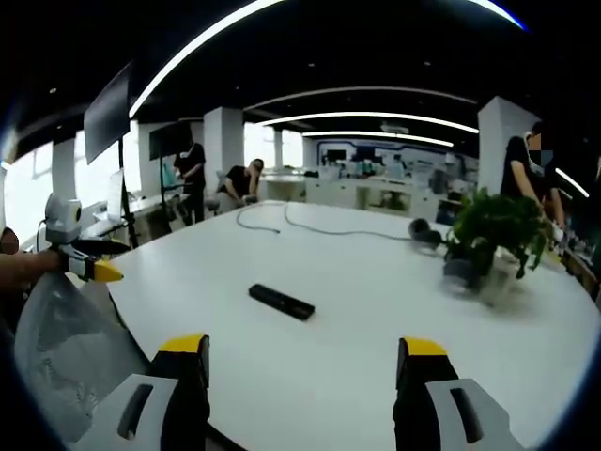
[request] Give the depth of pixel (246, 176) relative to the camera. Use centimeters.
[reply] It's about 222.8 centimeters away.
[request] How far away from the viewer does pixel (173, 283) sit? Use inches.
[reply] Its depth is about 17.1 inches.
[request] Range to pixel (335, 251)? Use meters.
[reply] It's about 0.618 meters away.
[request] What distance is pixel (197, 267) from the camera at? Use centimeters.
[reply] 51.6 centimeters from the camera.
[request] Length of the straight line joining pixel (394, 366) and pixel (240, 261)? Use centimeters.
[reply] Just about 46.9 centimeters.
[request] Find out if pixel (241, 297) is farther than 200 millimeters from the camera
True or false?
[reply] True.
